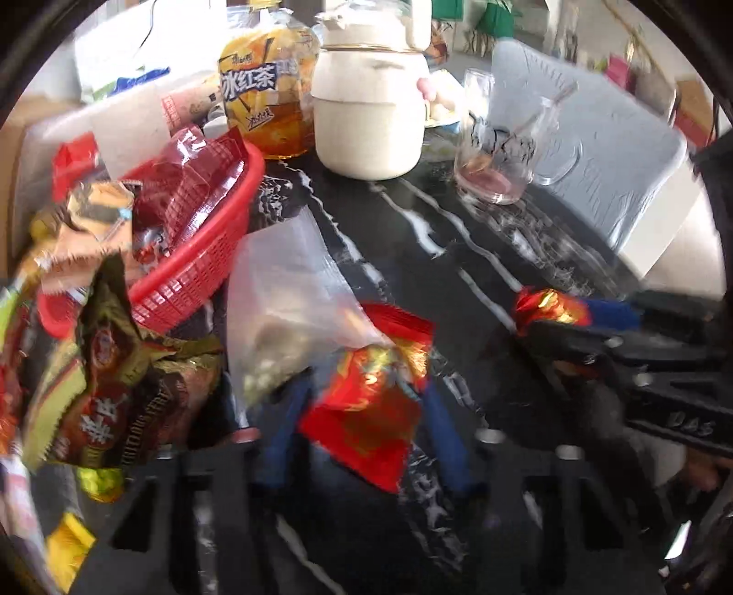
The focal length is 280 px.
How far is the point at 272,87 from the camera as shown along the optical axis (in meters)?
0.184

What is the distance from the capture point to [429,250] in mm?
182

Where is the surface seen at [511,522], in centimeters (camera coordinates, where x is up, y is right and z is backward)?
(-4.8, 3.3, -4.4)

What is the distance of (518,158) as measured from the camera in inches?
6.94

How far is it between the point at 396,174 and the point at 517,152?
106 millimetres

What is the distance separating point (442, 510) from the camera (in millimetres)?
96

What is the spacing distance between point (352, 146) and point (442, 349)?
0.544 ft

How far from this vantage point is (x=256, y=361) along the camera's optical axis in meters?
0.112

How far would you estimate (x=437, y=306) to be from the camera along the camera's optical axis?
0.156 m

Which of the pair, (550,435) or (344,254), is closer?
(550,435)

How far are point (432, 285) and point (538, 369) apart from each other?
0.081 metres

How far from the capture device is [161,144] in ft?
0.559

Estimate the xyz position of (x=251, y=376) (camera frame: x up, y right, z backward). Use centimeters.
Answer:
(-2.9, -4.9, -11.2)

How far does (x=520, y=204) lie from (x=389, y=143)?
13.8 cm

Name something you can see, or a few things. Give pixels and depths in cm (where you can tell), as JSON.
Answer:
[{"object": "clear bag", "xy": [283, 293]}, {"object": "red basket", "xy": [192, 274], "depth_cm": 10.3}, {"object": "brown-green packet", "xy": [114, 398]}, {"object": "iced tea bottle", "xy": [265, 91], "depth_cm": 18.8}]

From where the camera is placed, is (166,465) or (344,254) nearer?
(166,465)

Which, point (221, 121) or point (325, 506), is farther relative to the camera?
point (221, 121)

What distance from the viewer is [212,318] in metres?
0.147
